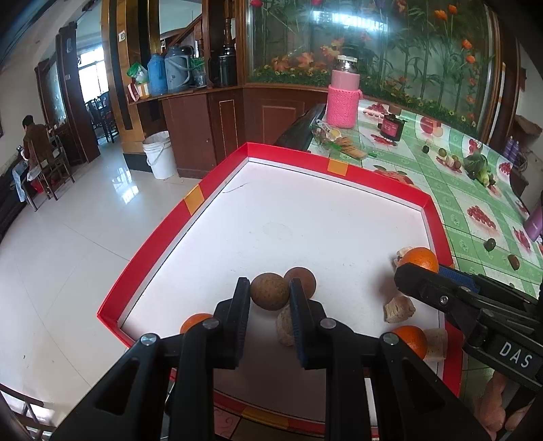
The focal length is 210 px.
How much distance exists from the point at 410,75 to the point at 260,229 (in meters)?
1.484

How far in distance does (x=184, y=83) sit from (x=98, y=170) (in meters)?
1.857

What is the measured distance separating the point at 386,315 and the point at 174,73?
158.7 centimetres

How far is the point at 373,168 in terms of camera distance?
312 millimetres

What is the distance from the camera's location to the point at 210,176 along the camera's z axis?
0.207m

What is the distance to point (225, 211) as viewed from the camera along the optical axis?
20.9 centimetres

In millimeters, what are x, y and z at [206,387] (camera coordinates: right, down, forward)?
(-18, 46, 46)

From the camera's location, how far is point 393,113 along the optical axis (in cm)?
38.4

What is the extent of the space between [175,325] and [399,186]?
0.281 meters

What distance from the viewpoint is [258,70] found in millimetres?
1110

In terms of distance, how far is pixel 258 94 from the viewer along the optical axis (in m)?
1.170

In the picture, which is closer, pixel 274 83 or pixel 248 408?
pixel 248 408

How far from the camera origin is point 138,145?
5.324 ft

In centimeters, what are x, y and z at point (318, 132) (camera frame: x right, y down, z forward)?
(9.1, -18.1, 35.4)

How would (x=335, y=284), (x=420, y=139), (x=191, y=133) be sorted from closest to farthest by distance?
(x=335, y=284)
(x=420, y=139)
(x=191, y=133)

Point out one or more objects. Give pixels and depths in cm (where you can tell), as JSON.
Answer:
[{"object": "dark jar", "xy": [391, 127], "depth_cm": 40.4}, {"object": "brown round fruit", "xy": [270, 295], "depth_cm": 11.2}, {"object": "tiled floor", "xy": [68, 254]}, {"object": "pink knitted bottle", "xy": [342, 102], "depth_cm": 39.7}, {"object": "cracker packet", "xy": [339, 139], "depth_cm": 30.9}, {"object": "person", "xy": [34, 142]}]

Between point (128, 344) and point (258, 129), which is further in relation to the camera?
point (258, 129)

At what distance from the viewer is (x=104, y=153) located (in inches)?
92.24
